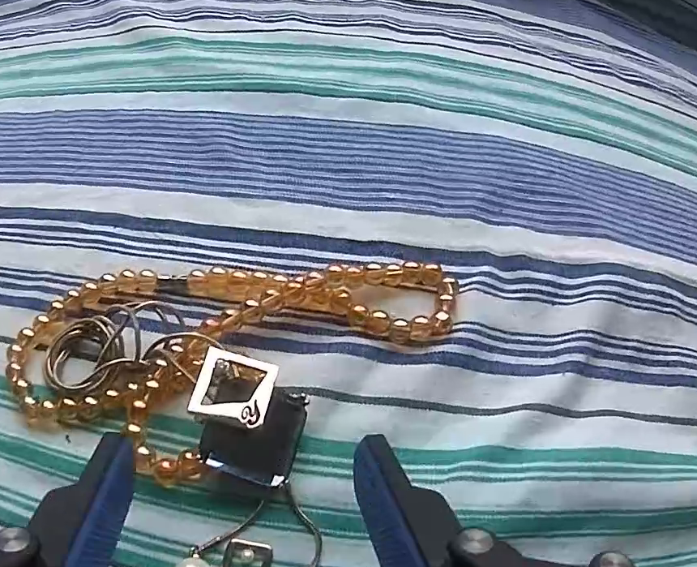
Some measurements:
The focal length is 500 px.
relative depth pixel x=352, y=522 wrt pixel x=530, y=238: -5.7 centimetres
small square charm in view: Yes
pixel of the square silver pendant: x=234, y=389
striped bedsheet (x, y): x=331, y=172
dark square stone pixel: x=254, y=446
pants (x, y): No pants in view
